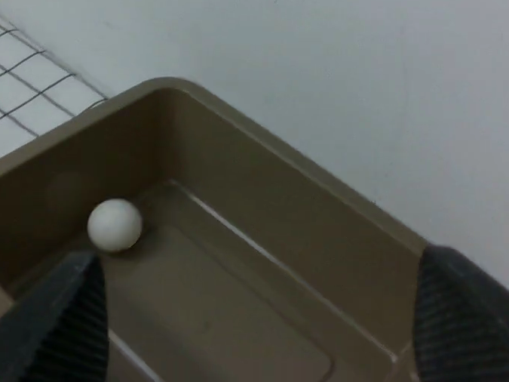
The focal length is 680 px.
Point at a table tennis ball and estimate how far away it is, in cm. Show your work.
Position in the image: (114, 226)
Edge pixels: (90, 238), (139, 213)
Apparent size = sqrt((139 - 90)^2 + (238 - 213)^2) = 55 px
Physical size: about 4.1 cm
Distance = focal length * physical size / apparent size = 680 * 4.1 / 55 = 50.7 cm
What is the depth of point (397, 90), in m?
0.417
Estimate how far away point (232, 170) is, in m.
0.547
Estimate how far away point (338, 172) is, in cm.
49.9
